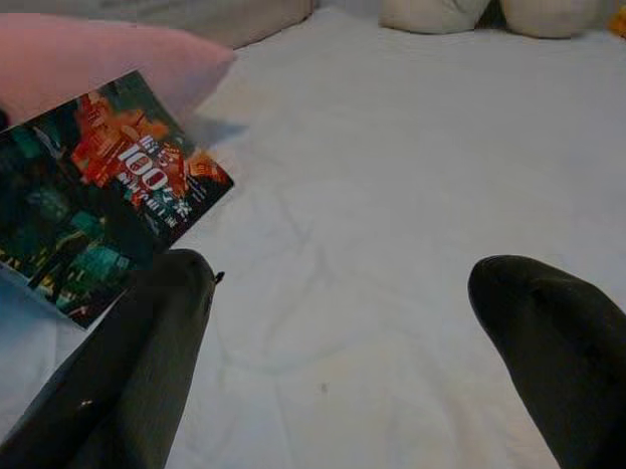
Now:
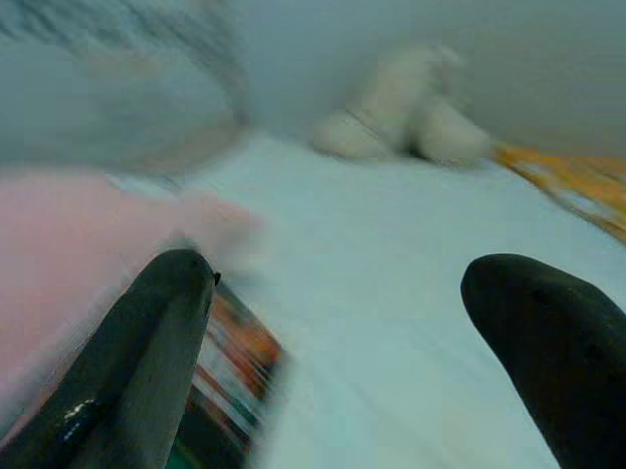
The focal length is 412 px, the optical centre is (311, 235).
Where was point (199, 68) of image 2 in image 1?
out of view
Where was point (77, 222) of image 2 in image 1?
[18, 42]
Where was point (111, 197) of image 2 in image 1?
[62, 28]
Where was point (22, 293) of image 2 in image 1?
out of view
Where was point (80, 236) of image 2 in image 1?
[12, 50]
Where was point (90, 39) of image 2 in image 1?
out of view
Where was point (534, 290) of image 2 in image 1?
on the gripper
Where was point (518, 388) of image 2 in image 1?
on the gripper
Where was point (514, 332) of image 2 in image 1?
on the gripper
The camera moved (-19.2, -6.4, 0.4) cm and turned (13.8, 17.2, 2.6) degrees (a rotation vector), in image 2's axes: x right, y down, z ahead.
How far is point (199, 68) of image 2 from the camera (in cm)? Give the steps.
In image 1: out of view, so can't triangulate
Estimated depth ≈ 97.5 cm
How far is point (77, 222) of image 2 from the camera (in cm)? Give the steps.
In image 1: (18, 42)
Lens distortion: small
Without the rotation = (18, 42) rotated by (-13.8, -17.2, -2.6) degrees = (-192, 131)
Shift in x = -192 - 77 = -269 px
Pixels from centre = -192 - 311 = -503 px
Depth = (focal length * move right - pixels from centre * move ahead) / shift = (412 * (-19.2) - (-503) * 0.4) / (-269) = (-7910.4 - (-201.2)) / (-269) = -7709.2 / (-269) = 28.7 cm
